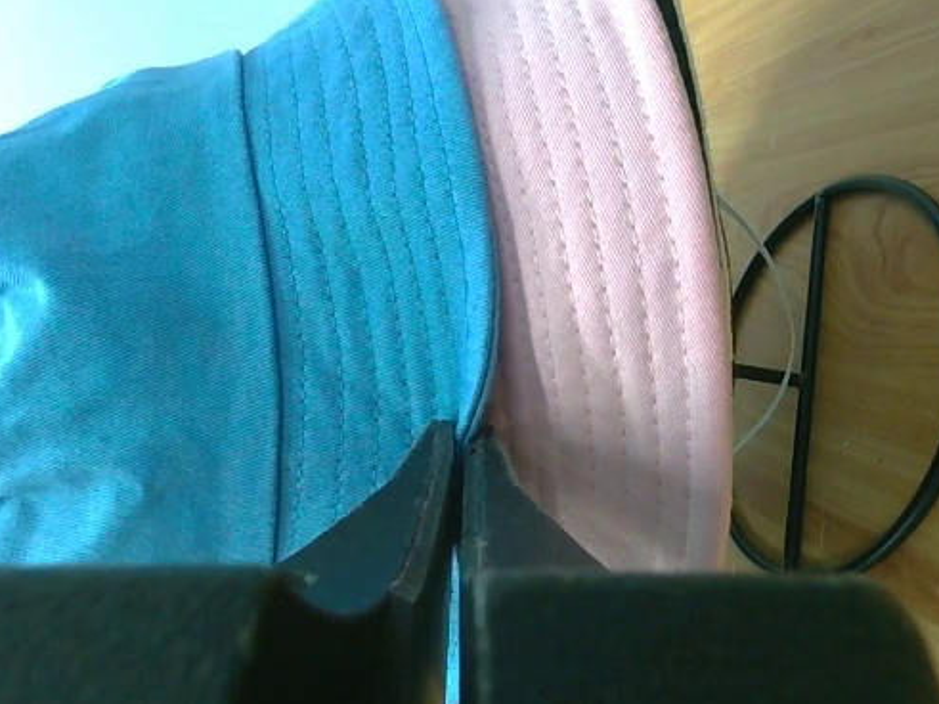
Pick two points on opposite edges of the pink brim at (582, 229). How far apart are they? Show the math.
Physical size ≈ 3.8 cm
Edges: (498, 242), (710, 211)
Apparent size = √((710 − 498)² + (242 − 211)²) = 214 px
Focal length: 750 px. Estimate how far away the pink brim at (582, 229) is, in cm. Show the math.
Distance from the camera = focal length × physical size / apparent size = 750 × 3.8 / 214 = 13.3 cm
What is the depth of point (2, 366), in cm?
15.0
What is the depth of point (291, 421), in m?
0.14
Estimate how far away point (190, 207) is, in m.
0.15
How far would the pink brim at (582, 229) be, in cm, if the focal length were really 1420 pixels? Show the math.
Distance from the camera = focal length × physical size / apparent size = 1420 × 3.8 / 214 = 25.2 cm
